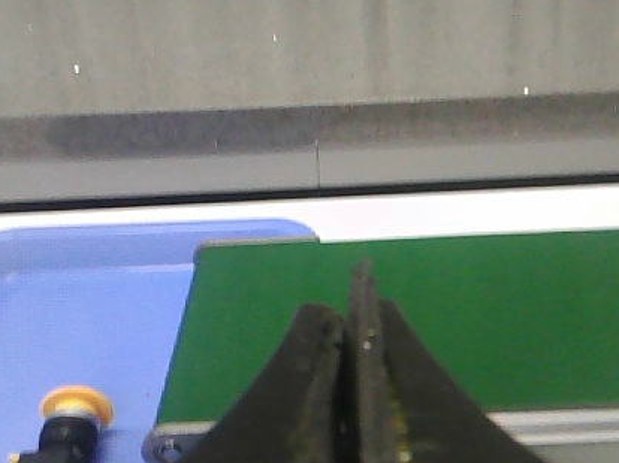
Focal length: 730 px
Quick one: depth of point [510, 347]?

Approx. 0.38 metres.

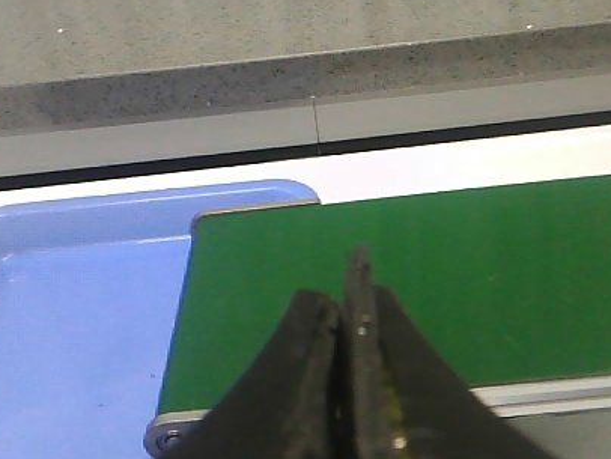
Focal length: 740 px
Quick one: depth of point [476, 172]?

Approx. 0.59 metres.

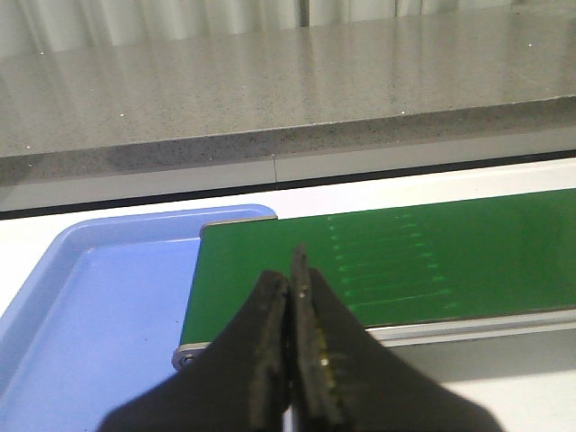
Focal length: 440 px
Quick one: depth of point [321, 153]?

Approx. 0.62 metres.

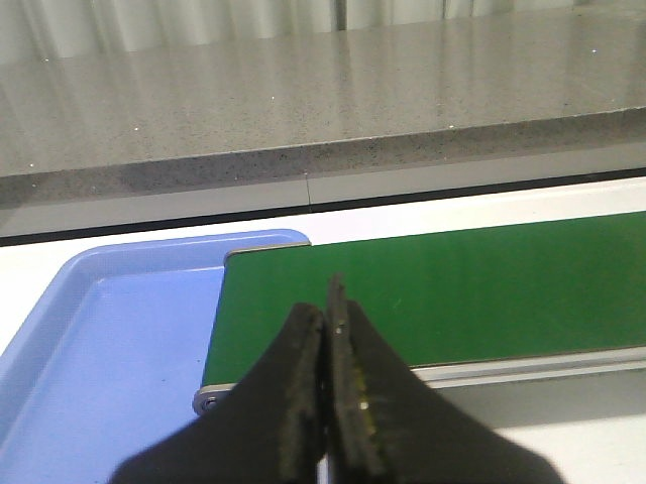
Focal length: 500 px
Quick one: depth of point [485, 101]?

Approx. 0.66 metres.

